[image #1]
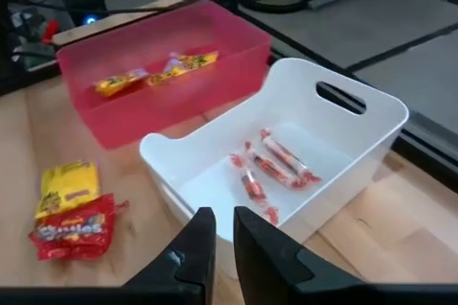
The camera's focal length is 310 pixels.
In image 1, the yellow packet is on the left.
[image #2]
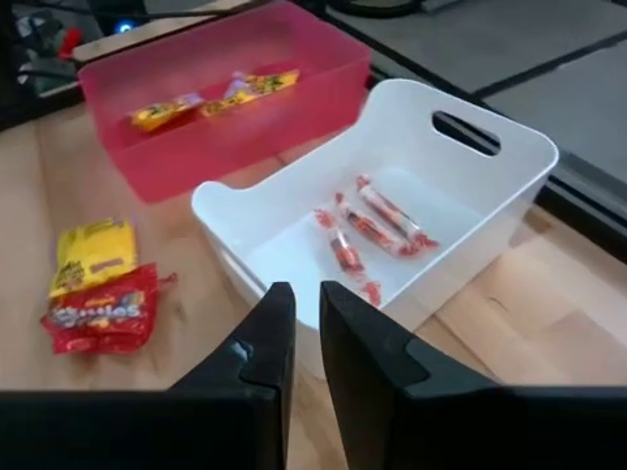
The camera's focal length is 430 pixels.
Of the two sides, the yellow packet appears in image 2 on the left.
